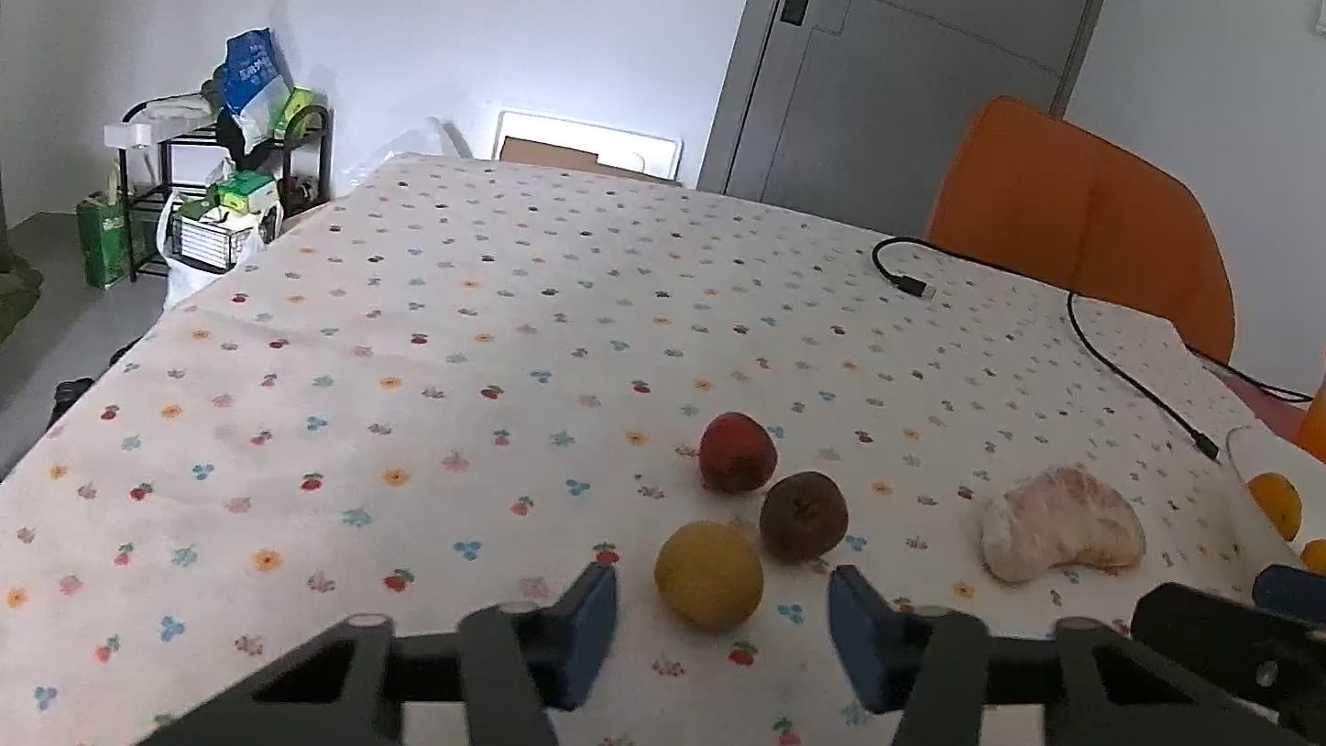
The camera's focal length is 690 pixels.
Ignore everything else; how wide is the round yellow fruit @ (x=707, y=575) in cm? Roughly is fine. Answer: 3cm
